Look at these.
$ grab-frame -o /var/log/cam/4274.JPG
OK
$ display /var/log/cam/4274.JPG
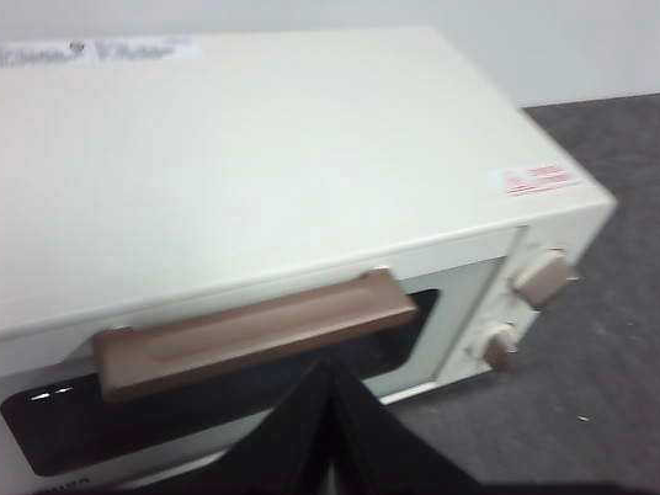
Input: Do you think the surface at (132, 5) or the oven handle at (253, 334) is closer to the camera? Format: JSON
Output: {"value": "oven handle at (253, 334)"}
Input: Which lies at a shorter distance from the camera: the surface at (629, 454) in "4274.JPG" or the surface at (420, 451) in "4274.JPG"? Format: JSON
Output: {"value": "surface at (420, 451) in \"4274.JPG\""}
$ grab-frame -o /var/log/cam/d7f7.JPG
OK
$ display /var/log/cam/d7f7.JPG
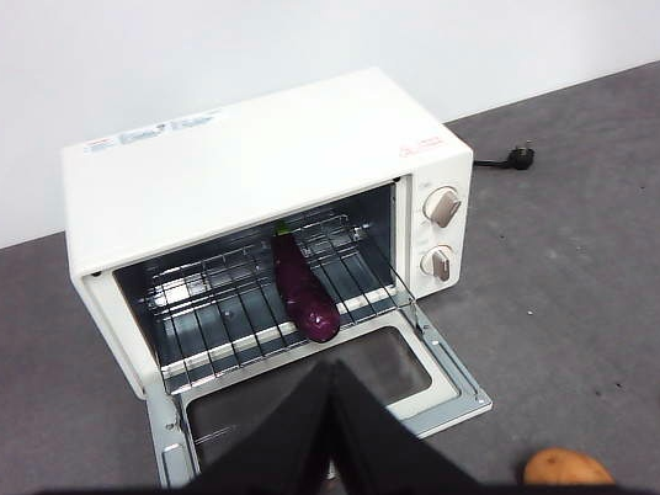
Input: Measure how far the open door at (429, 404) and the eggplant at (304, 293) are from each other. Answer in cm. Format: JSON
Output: {"value_cm": 15.1}
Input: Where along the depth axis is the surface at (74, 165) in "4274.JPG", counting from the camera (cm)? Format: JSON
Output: {"value_cm": 26.0}
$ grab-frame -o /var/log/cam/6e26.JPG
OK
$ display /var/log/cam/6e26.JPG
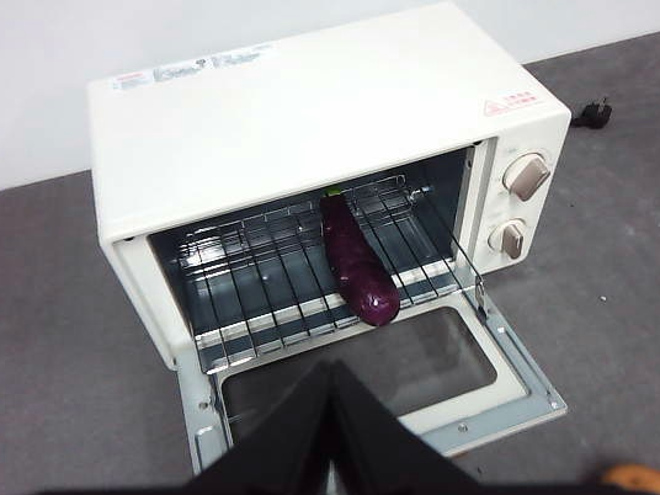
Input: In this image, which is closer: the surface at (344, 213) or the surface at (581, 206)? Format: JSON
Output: {"value": "surface at (344, 213)"}
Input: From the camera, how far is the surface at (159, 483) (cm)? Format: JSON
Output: {"value_cm": 46.4}
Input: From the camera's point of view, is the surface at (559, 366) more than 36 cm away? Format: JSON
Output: {"value": true}
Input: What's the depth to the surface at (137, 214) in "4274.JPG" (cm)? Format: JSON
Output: {"value_cm": 24.5}
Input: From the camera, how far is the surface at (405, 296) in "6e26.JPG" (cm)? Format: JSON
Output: {"value_cm": 53.0}
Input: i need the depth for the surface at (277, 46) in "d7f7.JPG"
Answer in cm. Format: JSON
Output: {"value_cm": 77.3}
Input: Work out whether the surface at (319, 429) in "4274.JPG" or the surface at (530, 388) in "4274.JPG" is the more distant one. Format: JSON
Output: {"value": "surface at (530, 388) in \"4274.JPG\""}
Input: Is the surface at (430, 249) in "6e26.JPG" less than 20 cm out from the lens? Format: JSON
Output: {"value": false}
